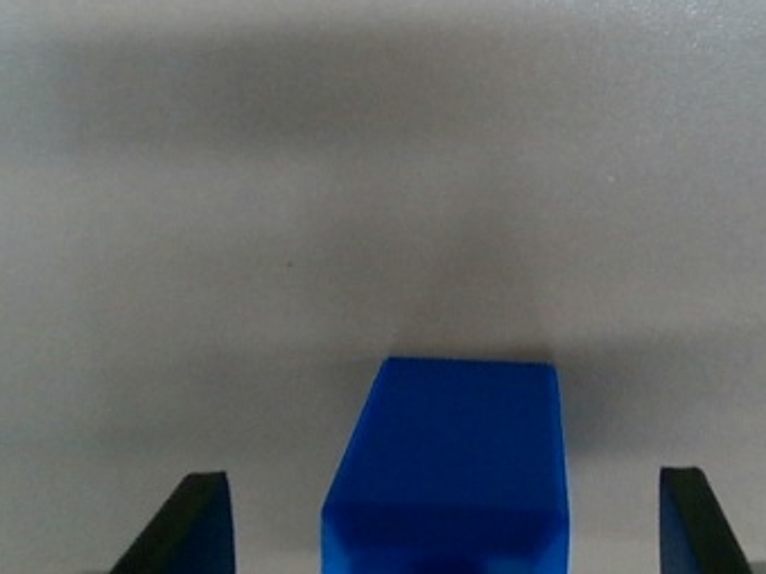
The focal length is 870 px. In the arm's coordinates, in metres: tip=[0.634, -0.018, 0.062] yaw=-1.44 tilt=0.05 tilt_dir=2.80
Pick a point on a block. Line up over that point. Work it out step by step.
Block: pixel (450, 548)
Where the gripper would land: (477, 337)
Error right in the picture ≈ -0.001 m
Error up in the picture ≈ -0.012 m
Picture right, in the arm's axes = (cos(yaw), sin(yaw)) = (cos(-1.44), sin(-1.44)) = (0.130, -0.991)
Picture up, in the arm's axes = (-sin(yaw), cos(yaw)) = (0.991, 0.130)
Move = error right × picture right + error up × picture up = -0.001 × (0.130, -0.991) + (-0.012) × (0.991, 0.130) = (-0.012, -0.001) m
Goal = tip + move = (0.634, -0.018) + (-0.012, -0.001) = (0.622, -0.019) m
Distance to move = √((-0.012)² + (-0.001)²) = 0.012 m
Already lined up (within 0.02 m)? 0.012 < 0.02, so yes
